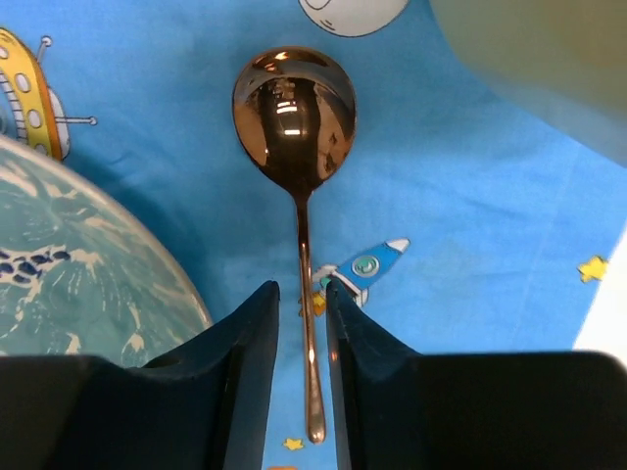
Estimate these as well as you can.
Question: Which is nearest the camera out of the point at (282, 435) and the copper spoon seen at (296, 109)?
Answer: the copper spoon seen at (296, 109)

Question: Please report the distance between the lens and the point at (137, 56). Give it in mm.
Answer: Maybe 123mm.

Question: Looking at this photo, is the point at (367, 352) farther from the camera than the point at (318, 247)? Yes or no?
Answer: No

